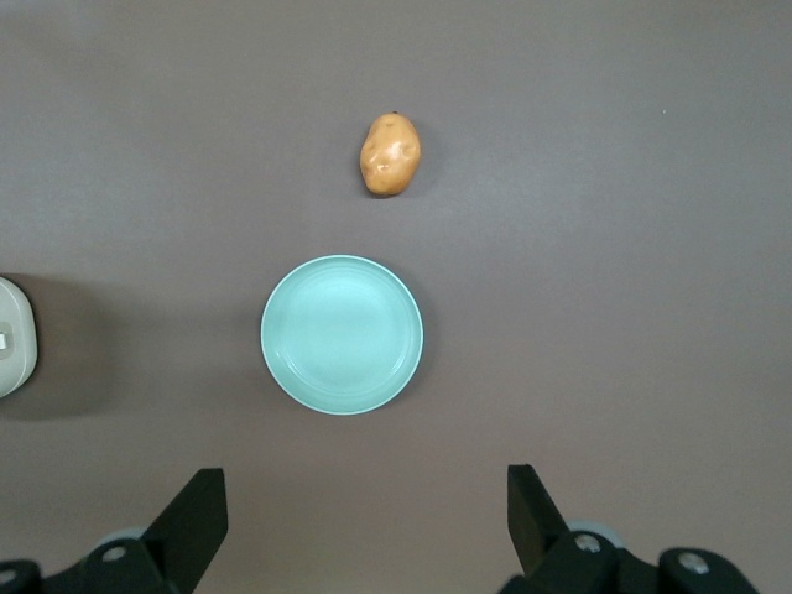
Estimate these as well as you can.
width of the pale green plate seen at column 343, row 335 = 7.8 in
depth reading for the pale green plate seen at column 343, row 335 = 23.4 in
